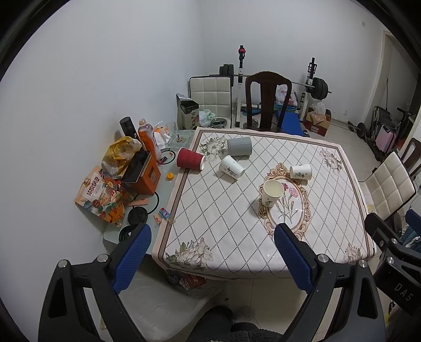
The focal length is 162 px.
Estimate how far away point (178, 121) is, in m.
1.318
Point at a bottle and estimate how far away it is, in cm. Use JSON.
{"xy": [146, 136], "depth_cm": 64.1}
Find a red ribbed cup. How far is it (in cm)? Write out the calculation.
Pixel: (190, 158)
Edge pixels: (177, 156), (203, 164)
Apparent span = √((203 − 177)² + (164 − 156)²) = 27 px
Actual span ≈ 11.7 cm
Depth = focal length × actual span / apparent span = 162 × 11.7 / 27 = 70.2 cm
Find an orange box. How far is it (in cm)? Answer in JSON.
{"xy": [143, 172], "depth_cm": 56.6}
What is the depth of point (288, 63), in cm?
177.5
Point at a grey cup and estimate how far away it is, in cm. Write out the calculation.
Pixel: (239, 146)
Edge pixels: (227, 148), (252, 146)
Apparent span = √((252 − 227)² + (148 − 146)²) = 25 px
Actual span ≈ 11.2 cm
Depth = focal length × actual span / apparent span = 162 × 11.2 / 25 = 72.6 cm
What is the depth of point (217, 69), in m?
2.056
